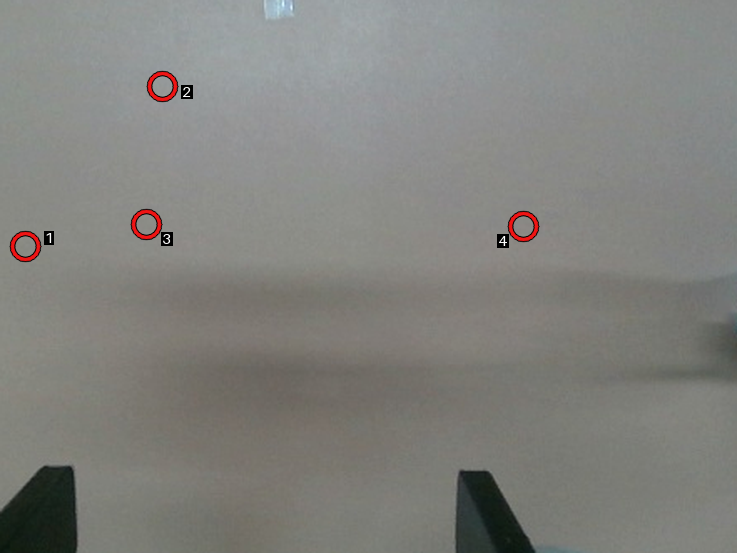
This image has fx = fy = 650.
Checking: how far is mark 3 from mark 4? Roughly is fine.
34 cm

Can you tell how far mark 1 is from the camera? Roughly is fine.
56 cm

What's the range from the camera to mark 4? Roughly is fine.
59 cm

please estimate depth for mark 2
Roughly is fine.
53 cm

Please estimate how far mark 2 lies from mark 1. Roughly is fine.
19 cm

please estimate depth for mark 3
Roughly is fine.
56 cm

